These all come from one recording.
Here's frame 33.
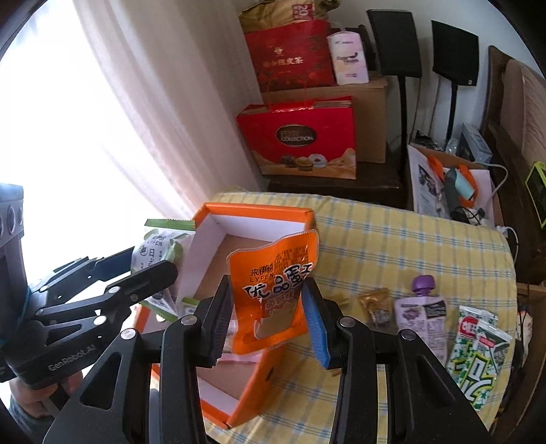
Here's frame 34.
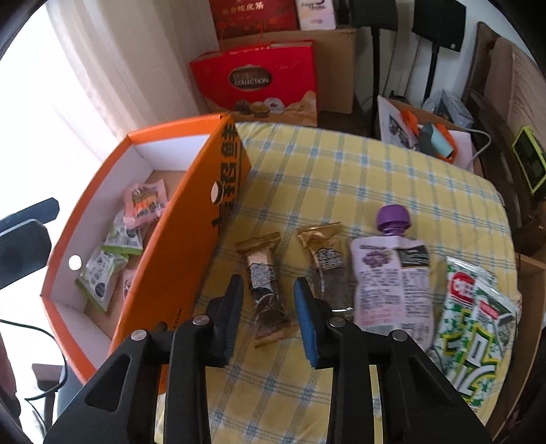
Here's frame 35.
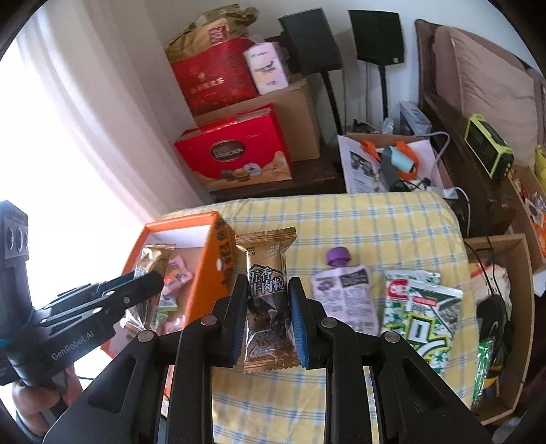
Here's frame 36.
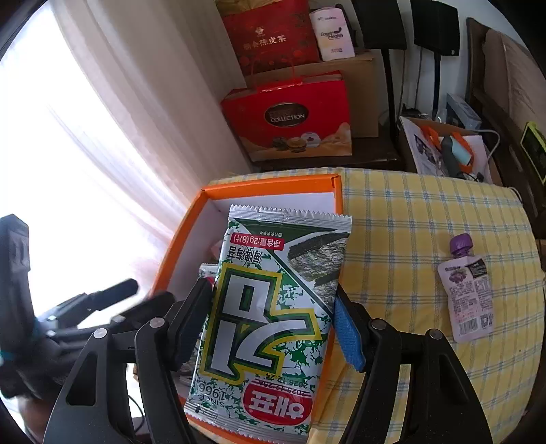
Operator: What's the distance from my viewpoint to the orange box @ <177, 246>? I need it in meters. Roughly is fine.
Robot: 0.23 m
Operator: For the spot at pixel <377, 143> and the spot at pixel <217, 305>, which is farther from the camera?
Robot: the spot at pixel <377, 143>
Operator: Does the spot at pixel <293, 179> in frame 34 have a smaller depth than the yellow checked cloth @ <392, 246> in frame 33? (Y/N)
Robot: Y
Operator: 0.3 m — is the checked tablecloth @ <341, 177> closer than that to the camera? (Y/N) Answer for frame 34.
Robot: Y
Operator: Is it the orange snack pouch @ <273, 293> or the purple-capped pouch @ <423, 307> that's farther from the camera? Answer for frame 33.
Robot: the purple-capped pouch
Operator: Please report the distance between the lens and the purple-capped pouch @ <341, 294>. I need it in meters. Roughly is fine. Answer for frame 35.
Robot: 0.22 m
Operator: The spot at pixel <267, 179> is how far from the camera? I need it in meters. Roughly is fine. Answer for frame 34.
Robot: 0.22 m
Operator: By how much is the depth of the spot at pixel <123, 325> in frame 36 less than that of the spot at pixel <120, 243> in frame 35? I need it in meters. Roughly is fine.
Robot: 0.37 m
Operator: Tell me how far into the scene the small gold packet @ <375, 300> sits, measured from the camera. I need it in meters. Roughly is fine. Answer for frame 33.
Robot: 0.21 m
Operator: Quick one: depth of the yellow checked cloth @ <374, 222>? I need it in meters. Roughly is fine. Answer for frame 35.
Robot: 0.28 m
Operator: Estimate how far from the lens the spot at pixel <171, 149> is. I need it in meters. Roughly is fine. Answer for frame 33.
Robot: 0.34 m
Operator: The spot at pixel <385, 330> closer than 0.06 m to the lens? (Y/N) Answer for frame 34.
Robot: N
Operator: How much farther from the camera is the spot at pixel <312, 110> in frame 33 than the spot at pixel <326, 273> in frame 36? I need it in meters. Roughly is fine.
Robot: 0.35 m
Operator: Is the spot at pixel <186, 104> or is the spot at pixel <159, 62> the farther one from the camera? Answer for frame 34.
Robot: the spot at pixel <186, 104>
